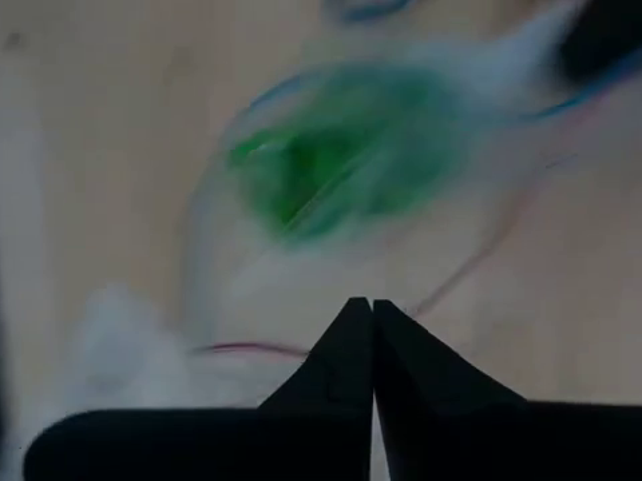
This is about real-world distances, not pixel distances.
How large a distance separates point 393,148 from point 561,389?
0.143 m

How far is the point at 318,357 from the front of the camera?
0.072 metres

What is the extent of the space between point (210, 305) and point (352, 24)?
149 millimetres

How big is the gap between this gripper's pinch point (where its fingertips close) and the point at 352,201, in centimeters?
10.3

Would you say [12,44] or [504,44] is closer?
[504,44]

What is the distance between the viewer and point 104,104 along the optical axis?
0.684 feet

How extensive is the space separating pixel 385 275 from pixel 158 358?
0.414ft

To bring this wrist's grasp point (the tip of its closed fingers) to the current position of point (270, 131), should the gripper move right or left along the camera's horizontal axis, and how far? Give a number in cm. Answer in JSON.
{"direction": "left", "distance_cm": 3.5}

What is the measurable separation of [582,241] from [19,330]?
29.1 cm

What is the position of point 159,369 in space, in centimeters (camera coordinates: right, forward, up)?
(-8.5, 22.8, -6.8)

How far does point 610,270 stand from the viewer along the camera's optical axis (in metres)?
0.198

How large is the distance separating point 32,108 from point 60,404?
158mm

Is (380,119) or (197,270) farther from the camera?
(197,270)

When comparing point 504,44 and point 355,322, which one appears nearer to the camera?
point 355,322

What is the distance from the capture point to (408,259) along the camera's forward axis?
0.678 ft

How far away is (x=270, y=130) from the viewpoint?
0.203 m

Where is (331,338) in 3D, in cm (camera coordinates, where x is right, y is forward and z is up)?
(0.2, 7.9, -1.8)

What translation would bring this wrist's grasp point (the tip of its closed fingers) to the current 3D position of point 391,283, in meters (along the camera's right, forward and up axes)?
(0.023, 0.100, -0.002)

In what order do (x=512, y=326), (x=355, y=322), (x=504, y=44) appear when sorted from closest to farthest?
(x=355, y=322), (x=504, y=44), (x=512, y=326)

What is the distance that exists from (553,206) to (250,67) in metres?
0.151

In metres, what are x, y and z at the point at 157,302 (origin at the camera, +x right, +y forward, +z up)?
(-0.084, 0.223, -0.032)

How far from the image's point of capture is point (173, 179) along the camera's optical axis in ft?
0.694

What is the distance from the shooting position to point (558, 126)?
0.189 m

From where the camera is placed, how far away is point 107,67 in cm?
20.5

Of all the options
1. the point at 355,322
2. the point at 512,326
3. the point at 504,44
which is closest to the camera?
the point at 355,322

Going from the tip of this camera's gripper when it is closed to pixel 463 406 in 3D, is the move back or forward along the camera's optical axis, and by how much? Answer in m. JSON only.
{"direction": "back", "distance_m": 0.053}

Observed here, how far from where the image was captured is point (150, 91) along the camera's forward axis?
0.205 metres
